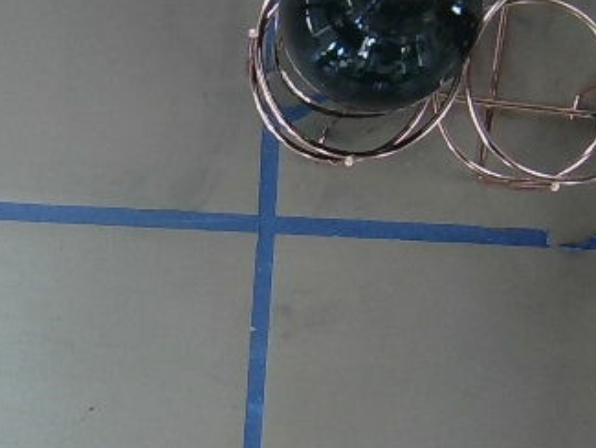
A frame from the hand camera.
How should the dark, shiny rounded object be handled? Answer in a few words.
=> Gently, with a secure grip
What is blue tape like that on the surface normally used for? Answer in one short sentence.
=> It is normally used for masking edges when painting or for marking out areas.
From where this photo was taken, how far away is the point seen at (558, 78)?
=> From the lens, the point seen at (558, 78) is about 0.480 m away.
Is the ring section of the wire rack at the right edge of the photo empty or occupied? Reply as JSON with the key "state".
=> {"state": "empty"}
